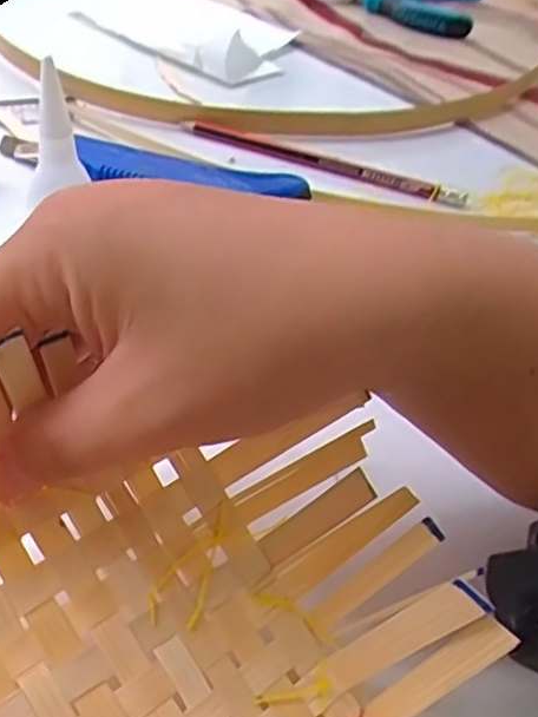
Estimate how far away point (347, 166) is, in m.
0.385
